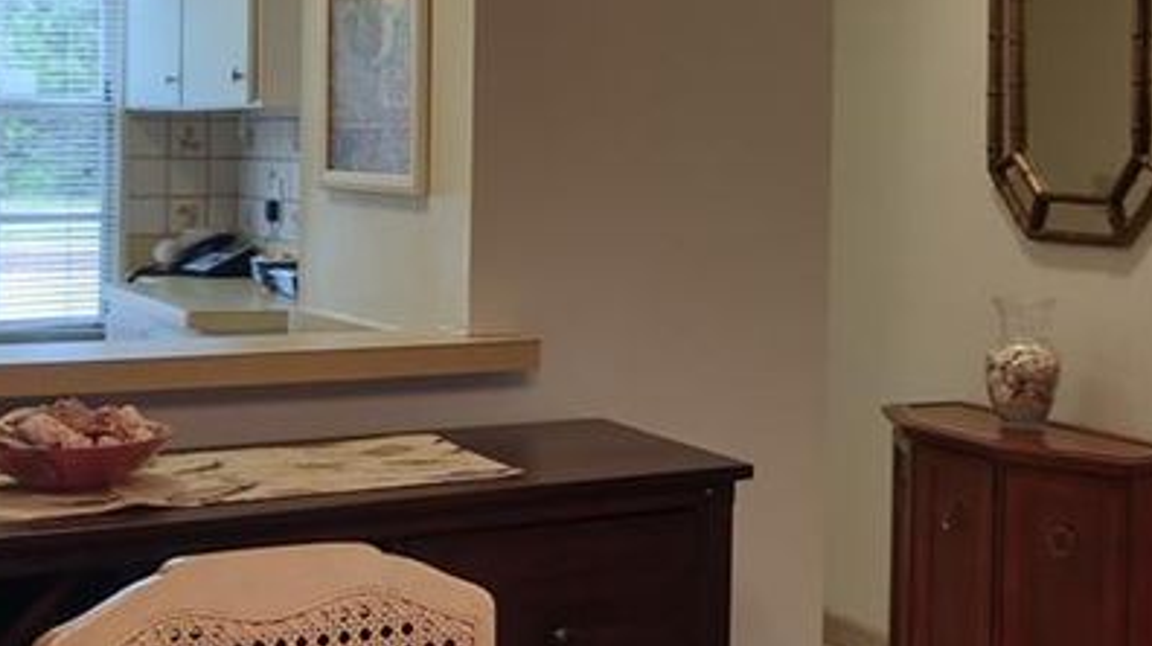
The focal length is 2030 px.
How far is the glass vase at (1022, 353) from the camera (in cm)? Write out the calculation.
Endpoints: (1032, 302), (1024, 426)
True size: about 26.2 cm
Size in the image = sqrt((1032 - 1024)^2 + (426 - 302)^2) = 124 px
Depth = focal length * true size / size in the image = 2030 * 26.2 / 124 = 428.9 cm
